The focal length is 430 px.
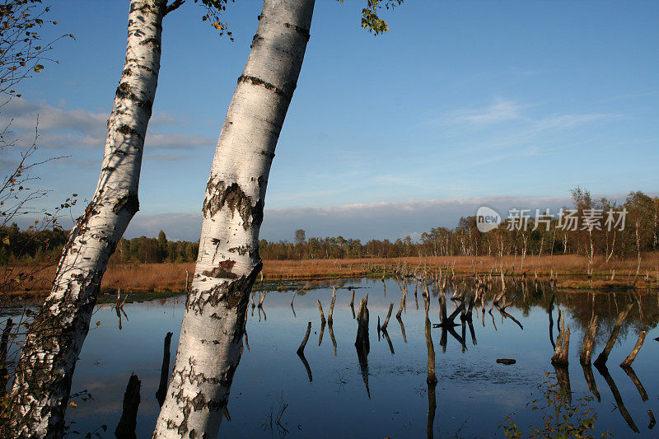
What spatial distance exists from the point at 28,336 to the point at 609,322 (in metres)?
30.8

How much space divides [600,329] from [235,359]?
28694 mm

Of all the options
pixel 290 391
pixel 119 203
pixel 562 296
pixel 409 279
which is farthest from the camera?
pixel 409 279

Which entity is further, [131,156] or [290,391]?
[290,391]

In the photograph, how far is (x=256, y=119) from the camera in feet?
6.30

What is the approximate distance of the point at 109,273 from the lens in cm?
4041

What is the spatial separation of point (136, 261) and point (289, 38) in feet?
178

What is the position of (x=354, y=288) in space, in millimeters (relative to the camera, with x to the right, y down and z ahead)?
(2793, 7692, 48031)

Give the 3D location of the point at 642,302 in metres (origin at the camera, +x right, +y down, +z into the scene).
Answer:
(23.83, 6.32, 32.84)

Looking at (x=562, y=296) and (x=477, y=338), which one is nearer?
(x=477, y=338)

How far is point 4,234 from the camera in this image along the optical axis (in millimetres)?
3910

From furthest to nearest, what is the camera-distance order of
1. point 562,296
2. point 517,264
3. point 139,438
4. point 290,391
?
point 517,264 > point 562,296 > point 290,391 > point 139,438

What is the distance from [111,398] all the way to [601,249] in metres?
59.7

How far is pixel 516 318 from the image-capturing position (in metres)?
30.0

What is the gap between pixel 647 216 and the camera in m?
66.8

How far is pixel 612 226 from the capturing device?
55250 mm

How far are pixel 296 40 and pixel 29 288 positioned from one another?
3.65 meters

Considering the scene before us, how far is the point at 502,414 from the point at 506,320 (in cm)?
1796

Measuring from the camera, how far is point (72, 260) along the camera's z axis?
3127 millimetres

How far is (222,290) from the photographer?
178 centimetres

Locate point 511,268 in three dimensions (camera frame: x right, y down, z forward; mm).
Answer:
(25735, 6855, 60938)

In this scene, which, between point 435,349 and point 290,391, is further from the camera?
point 435,349

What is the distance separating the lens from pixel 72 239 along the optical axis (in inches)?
126
